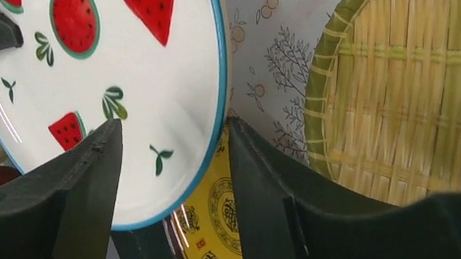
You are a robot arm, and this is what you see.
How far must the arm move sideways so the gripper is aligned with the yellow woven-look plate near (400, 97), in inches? From here, 4.0 inches to the right.
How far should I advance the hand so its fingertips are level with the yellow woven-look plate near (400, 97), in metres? Around 0.024 metres to go.
